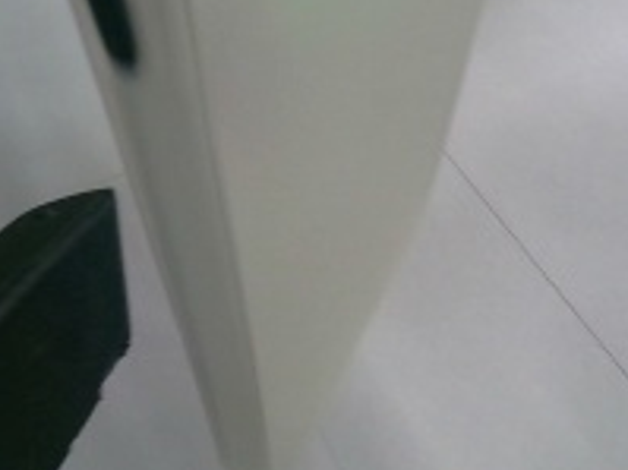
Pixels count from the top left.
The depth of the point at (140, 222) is 27.3 centimeters.
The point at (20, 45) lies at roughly 33.8 centimeters from the camera.
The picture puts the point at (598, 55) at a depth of 28.4 centimeters.
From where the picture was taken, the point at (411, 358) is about 22.8 centimeters away.
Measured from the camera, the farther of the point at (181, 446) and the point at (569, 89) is the point at (569, 89).
